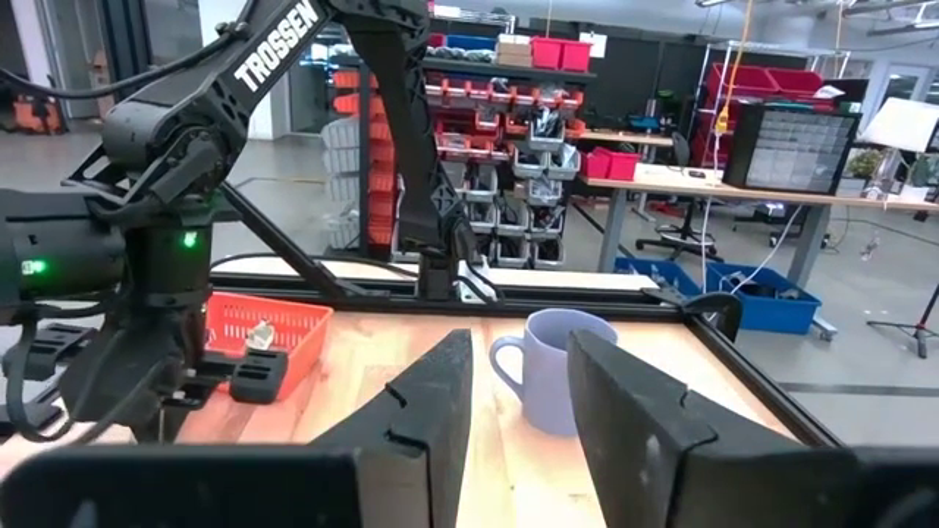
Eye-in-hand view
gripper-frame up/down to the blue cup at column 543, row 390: down: 20 cm
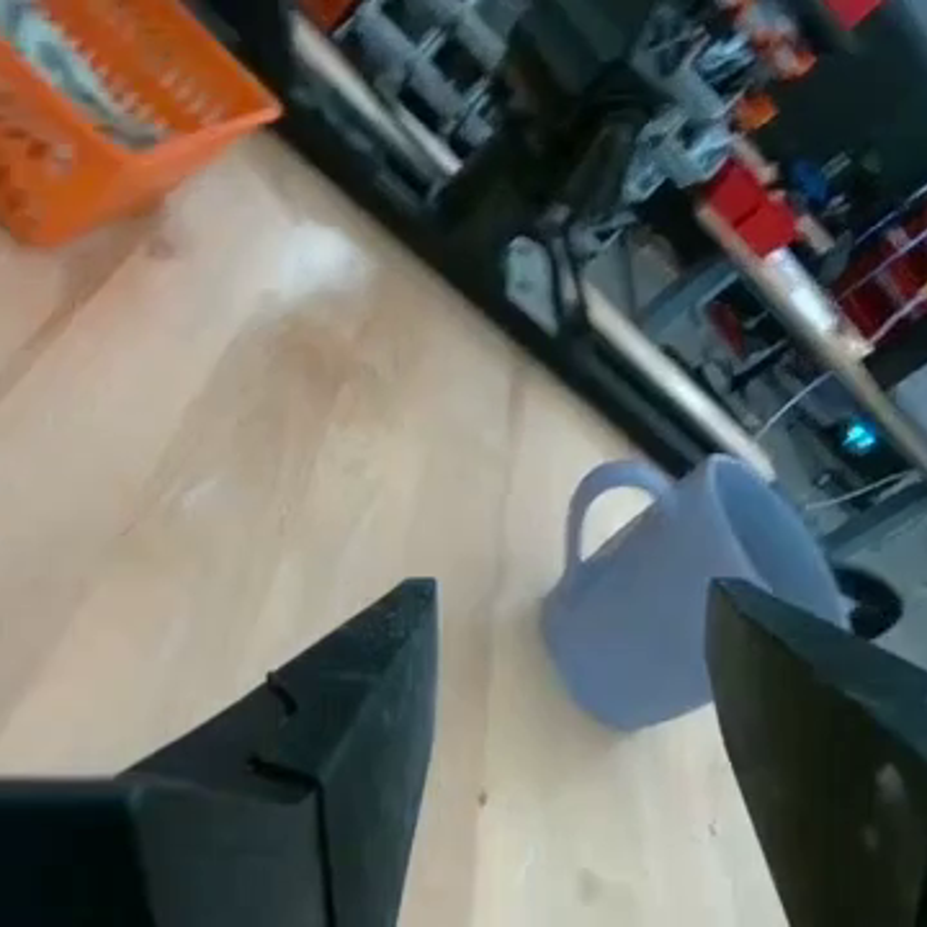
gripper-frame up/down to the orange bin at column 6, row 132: up: 6 cm
